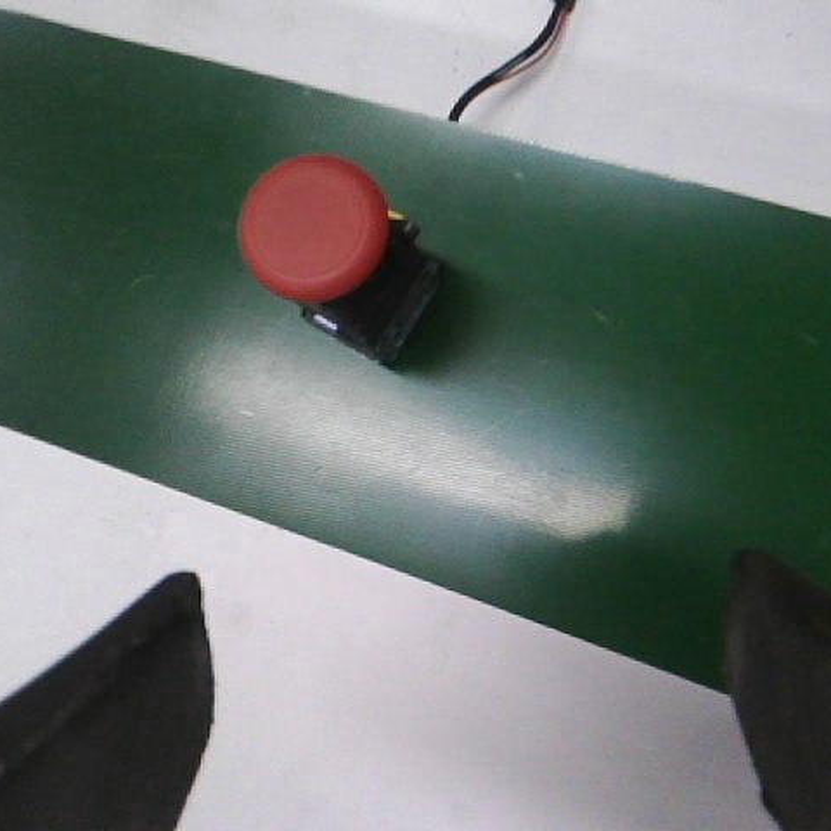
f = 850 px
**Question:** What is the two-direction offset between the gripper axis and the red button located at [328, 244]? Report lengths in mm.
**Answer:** 31 to the left and 37 up

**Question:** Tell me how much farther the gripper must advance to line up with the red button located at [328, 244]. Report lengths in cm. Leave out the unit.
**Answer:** 8.2

